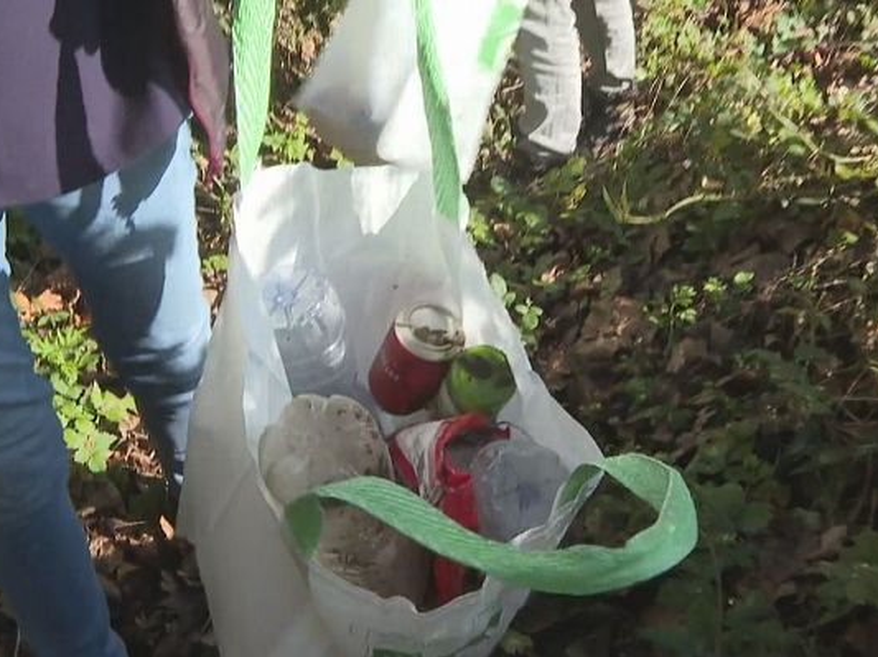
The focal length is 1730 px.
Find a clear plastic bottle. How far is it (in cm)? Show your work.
Pixel: (308, 331)
Opposite edges: (285, 265), (331, 394)
Span in pixels = √((331 - 285)² + (394 - 265)²) = 137 px
Actual span ≈ 12.8 cm
Distance from the camera = focal length × actual span / span in pixels = 1730 × 12.8 / 137 = 161.6 cm
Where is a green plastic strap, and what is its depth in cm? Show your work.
Pixel: (516, 560)
Opposite edges: (289, 521), (694, 537)
Span in pixels = √((694 - 289)² + (537 - 521)²) = 405 px
Actual span ≈ 29.6 cm
Distance from the camera = focal length × actual span / span in pixels = 1730 × 29.6 / 405 = 126.4 cm
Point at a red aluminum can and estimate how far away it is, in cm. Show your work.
Pixel: (415, 358)
Opposite edges: (384, 409), (445, 308)
Span in pixels = √((445 - 384)² + (409 - 308)²) = 118 px
Actual span ≈ 10.8 cm
Distance from the camera = focal length × actual span / span in pixels = 1730 × 10.8 / 118 = 158.3 cm
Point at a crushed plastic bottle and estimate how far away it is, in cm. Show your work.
Pixel: (333, 460)
Opposite edges: (292, 400), (415, 605)
Span in pixels = √((415 - 292)² + (605 - 400)²) = 239 px
Actual span ≈ 20.4 cm
Distance from the camera = focal length × actual span / span in pixels = 1730 × 20.4 / 239 = 147.7 cm
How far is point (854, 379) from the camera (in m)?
1.91
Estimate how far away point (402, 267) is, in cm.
165.7
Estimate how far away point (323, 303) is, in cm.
162.0
